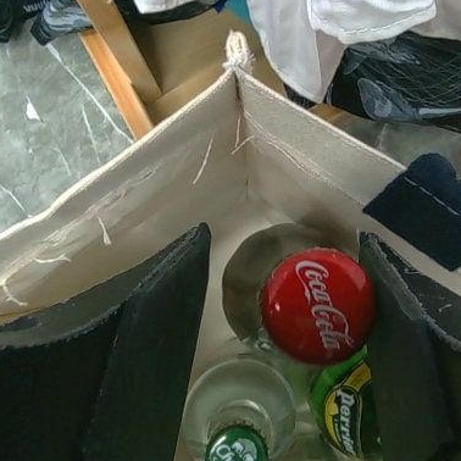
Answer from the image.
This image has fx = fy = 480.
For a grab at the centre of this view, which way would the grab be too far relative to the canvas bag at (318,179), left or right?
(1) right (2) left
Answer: 2
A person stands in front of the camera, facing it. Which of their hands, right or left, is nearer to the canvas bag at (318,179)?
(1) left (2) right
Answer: 1
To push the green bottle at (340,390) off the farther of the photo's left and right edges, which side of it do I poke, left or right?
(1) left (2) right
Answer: 2
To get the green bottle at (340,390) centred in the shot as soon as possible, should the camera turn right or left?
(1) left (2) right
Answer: 2
